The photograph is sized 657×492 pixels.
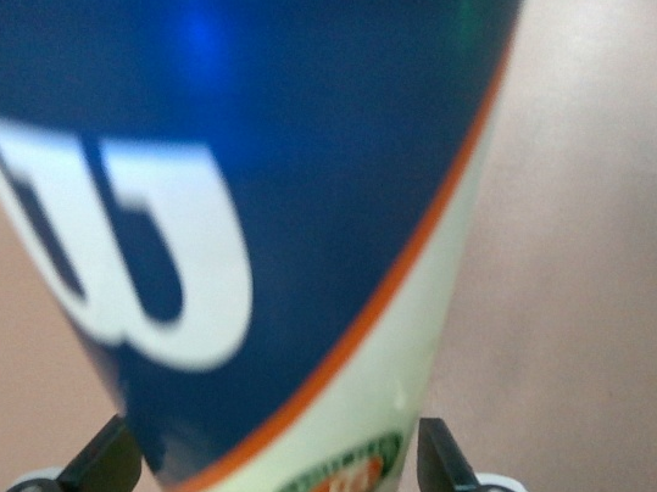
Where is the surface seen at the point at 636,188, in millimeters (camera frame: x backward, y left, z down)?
(-364, -231, -43)

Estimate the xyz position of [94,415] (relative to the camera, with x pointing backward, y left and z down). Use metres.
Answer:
(-0.220, 0.113, 0.082)

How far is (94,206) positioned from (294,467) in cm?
6.2

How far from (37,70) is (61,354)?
0.233 metres

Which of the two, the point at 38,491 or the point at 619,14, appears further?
the point at 619,14

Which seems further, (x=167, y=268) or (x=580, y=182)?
(x=580, y=182)

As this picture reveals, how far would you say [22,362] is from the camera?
0.242m

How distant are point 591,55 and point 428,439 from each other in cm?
57.8

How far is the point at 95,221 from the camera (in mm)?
67

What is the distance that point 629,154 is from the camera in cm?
40.1

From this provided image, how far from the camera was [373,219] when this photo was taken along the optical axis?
0.248 ft

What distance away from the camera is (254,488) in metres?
0.095

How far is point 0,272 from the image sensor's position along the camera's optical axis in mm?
294

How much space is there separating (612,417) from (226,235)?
229 millimetres

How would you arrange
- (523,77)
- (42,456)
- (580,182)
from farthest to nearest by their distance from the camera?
(523,77) > (580,182) > (42,456)

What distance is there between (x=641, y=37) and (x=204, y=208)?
28.42 inches

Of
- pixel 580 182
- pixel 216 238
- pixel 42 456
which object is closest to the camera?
pixel 216 238

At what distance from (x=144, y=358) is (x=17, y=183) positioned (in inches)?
1.38

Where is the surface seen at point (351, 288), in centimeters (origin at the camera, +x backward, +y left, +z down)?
(-7.8, -0.4, 0.7)

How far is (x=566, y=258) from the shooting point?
305 millimetres

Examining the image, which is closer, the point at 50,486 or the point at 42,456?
the point at 50,486

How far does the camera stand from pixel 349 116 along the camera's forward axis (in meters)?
0.065

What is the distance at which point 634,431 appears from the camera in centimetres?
21.7
